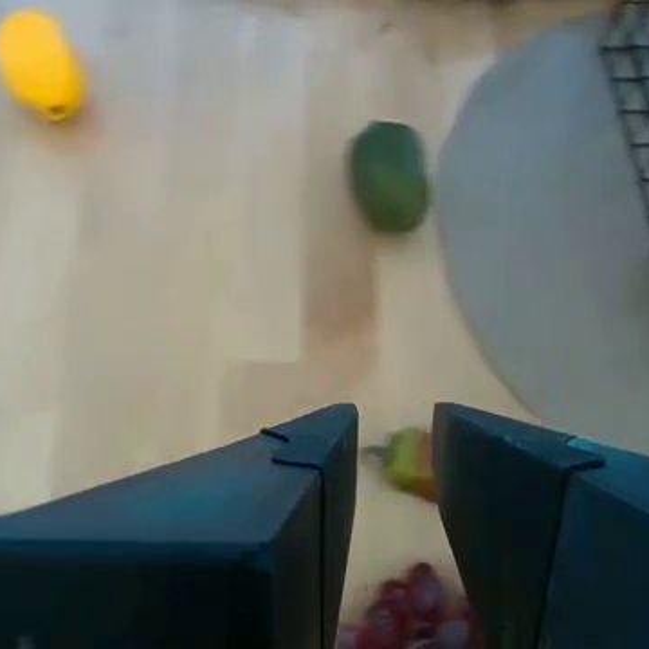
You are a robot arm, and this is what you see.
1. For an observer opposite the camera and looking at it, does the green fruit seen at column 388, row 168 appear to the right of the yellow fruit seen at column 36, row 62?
No.
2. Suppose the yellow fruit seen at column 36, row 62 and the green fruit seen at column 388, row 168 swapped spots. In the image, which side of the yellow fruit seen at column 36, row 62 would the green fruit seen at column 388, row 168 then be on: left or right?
Left.
